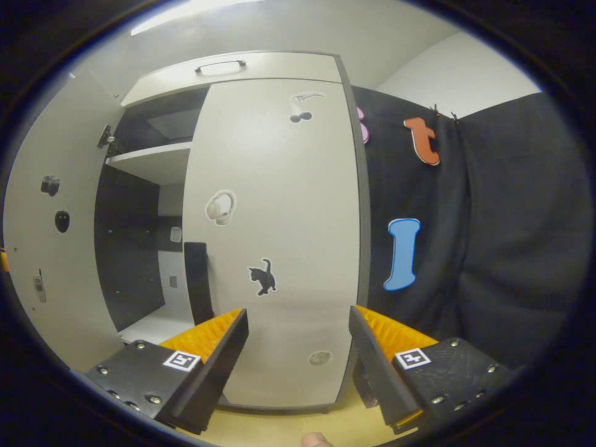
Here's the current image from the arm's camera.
(1) From where this photo was taken, how far away is the spot at pixel [262, 200]? Roughly is fine.
Solution: 26 centimeters
(2) Length of the straight line joining the spot at pixel [262, 200] and the spot at pixel [301, 239]? Roughly is fine.
Solution: 8 centimeters
(3) If I'm looking through this camera, how far away is the spot at pixel [438, 277]? Roughly is fine.
Solution: 64 centimeters
(4) Say whether the spot at pixel [149, 157] is located less than 60 centimeters from the camera that shot this. Write 1 for yes and 0 for no.
Solution: 1
